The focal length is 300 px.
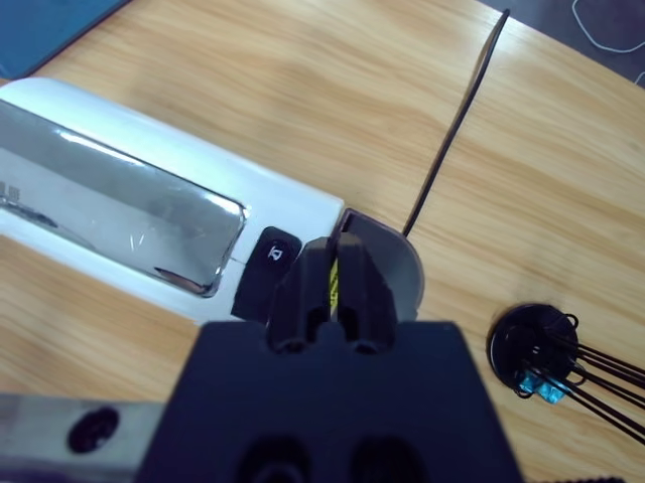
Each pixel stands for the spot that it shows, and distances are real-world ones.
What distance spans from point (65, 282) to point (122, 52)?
0.939ft

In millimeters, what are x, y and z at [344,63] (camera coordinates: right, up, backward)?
(16, 226, -353)

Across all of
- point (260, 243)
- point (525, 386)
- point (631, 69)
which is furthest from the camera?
point (631, 69)

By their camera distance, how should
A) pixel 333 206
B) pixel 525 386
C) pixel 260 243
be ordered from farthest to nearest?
pixel 525 386 → pixel 333 206 → pixel 260 243

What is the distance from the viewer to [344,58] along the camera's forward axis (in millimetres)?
353

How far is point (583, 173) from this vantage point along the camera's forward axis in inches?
14.11

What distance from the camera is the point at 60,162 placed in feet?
0.460

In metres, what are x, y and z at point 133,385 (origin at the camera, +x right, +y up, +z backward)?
(-0.243, -0.162, -0.367)

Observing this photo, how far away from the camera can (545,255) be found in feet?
1.191

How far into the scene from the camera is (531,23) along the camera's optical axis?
1.089m

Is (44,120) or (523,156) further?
(523,156)

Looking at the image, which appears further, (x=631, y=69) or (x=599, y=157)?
(x=631, y=69)

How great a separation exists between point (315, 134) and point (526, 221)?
0.275m

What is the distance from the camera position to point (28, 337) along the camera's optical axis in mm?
364

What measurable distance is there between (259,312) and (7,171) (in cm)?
14.1

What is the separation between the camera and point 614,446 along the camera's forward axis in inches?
14.76

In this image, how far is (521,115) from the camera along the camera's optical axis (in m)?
0.355

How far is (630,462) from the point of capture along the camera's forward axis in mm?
376

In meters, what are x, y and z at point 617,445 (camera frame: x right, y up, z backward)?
(0.378, -0.251, -0.375)

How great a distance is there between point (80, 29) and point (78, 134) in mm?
333

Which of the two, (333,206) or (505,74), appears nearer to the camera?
(333,206)

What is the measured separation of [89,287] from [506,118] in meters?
0.543

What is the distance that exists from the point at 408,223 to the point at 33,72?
0.496 m
